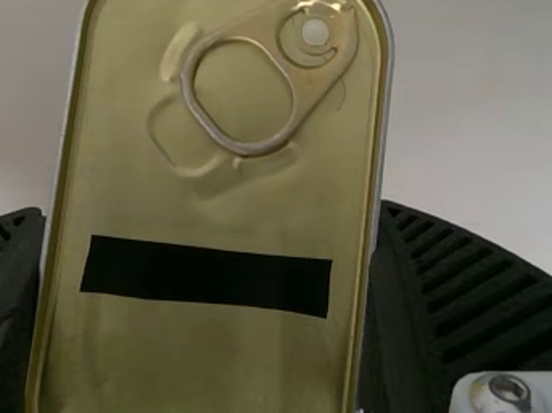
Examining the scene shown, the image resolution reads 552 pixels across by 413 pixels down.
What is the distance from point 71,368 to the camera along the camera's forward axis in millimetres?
111

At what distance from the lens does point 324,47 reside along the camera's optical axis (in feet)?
0.379

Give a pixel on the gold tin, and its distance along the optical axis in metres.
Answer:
(218, 408), 0.112 metres

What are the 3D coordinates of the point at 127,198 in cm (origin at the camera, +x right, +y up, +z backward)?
(-2.7, 0.2, -11.3)

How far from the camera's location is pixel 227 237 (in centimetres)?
11.3

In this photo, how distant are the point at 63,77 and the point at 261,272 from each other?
8.5cm

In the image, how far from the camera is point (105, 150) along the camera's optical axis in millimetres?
113

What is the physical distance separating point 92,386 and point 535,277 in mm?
76

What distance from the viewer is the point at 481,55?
0.631 ft

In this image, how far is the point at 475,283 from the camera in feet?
0.328

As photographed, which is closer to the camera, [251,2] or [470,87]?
[251,2]

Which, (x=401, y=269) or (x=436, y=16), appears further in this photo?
(x=436, y=16)

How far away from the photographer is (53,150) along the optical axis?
0.163 m

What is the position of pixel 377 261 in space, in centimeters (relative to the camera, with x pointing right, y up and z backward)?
(1.8, -0.9, -11.1)

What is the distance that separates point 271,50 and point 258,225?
3.2 cm

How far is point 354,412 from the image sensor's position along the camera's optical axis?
11.3cm

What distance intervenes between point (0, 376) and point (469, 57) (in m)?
0.158
